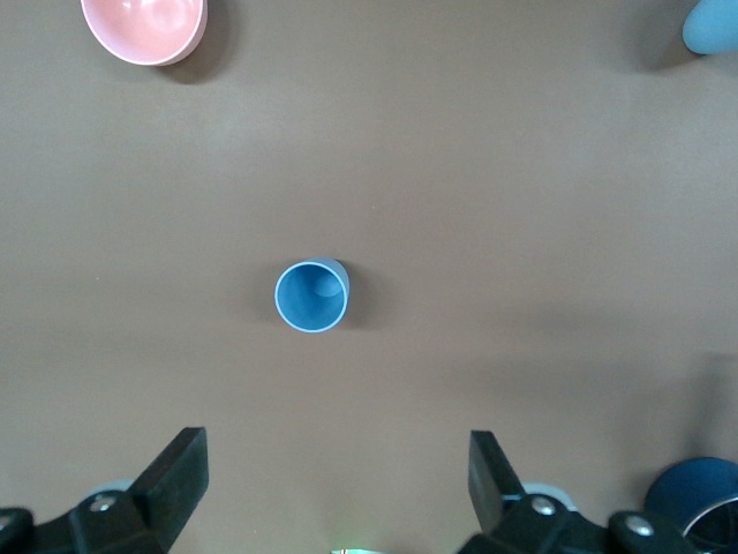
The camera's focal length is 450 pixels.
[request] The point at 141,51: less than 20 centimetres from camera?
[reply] no
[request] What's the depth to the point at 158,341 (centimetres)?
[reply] 61.9 centimetres from the camera.
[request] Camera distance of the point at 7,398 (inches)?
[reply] Somewhere near 25.6 inches.
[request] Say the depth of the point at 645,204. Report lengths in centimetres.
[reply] I'd say 54.4 centimetres.
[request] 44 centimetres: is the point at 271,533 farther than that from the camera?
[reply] yes
